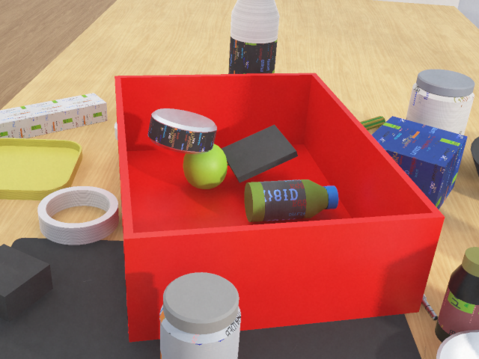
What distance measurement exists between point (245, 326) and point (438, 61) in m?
1.018

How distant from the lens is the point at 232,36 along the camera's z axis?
0.937m

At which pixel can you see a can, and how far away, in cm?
(182, 131), 71.5 cm

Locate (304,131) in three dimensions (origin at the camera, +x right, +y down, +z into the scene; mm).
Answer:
(104, -77, 939)

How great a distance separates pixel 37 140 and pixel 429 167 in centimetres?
56.3

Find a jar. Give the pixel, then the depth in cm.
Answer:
(200, 318), 44.2 cm

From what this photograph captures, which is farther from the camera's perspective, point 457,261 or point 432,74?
point 432,74

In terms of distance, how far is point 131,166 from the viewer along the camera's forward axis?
854 mm

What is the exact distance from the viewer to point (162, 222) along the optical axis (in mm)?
734

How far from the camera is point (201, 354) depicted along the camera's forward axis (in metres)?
0.453

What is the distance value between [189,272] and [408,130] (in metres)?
0.435

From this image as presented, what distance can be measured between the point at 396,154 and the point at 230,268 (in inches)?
12.96

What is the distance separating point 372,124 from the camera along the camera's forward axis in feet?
3.338

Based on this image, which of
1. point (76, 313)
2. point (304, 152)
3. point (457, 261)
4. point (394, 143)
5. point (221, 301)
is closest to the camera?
point (221, 301)

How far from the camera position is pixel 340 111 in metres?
0.786

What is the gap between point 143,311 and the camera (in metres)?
0.546

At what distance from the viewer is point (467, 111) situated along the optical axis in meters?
0.855

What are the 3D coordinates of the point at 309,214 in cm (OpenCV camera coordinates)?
(8.7, 4.3, 73.8)
